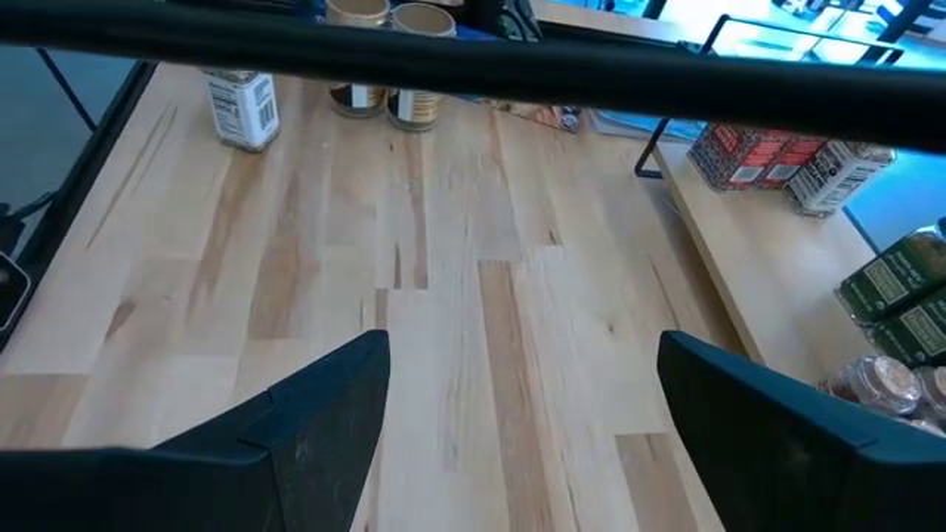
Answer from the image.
(1) Is the green-lidded jar @ (905, 274) still farther away than 42cm along the line the tool tip is pointing? Reply YES or NO.
Solution: NO.
(2) Is the boxy red-lidded spice tin @ (733, 152) still farther away than 20cm along the line the tool tip is pointing? Reply YES or NO.
Solution: YES.
(3) Is the white-lidded spice jar @ (241, 89) still farther away than 70cm along the line the tool tip is pointing? Reply YES or NO.
Solution: NO.
(4) Relative to the gripper, is the boxy red-lidded spice tin @ (733, 152) on the left? Reply YES or NO.
Solution: NO.
(5) to point at the white-lidded spice jar @ (241, 89) how must the gripper move in left right and up down
Use centimeters.
Solution: 21.2cm left, 5.7cm up.
(6) Tell me the sideways offset of the green-lidded jar @ (905, 274) relative to the end effector. Use centimeters.
Solution: 32.3cm right.
